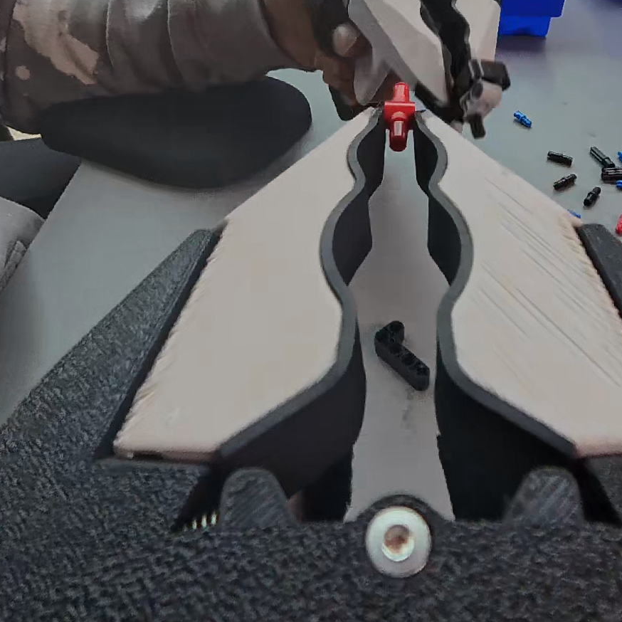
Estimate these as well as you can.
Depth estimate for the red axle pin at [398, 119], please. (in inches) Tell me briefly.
Maybe 5.3in.
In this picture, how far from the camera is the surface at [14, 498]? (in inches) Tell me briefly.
Around 2.8in.
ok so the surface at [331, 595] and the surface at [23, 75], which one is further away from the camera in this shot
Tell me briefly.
That's the surface at [23, 75].
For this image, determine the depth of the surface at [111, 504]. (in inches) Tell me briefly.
It's 2.7in away.
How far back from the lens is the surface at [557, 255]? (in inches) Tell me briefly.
About 3.4in.
